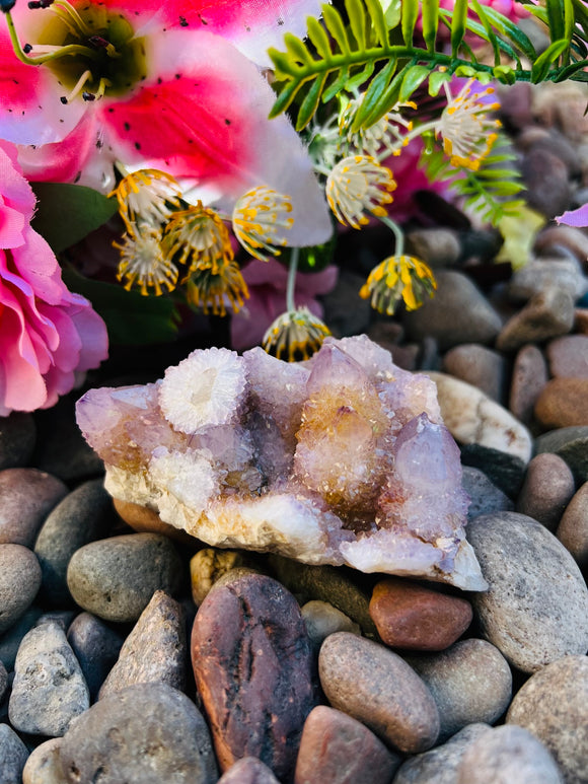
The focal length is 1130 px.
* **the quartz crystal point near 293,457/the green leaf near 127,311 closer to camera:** The quartz crystal point.
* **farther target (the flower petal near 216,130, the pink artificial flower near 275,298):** The pink artificial flower.
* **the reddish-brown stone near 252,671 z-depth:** 23cm.
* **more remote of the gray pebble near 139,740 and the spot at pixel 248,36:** The spot at pixel 248,36.
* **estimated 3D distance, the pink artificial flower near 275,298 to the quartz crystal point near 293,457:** 9cm.
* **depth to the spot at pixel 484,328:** 35cm.
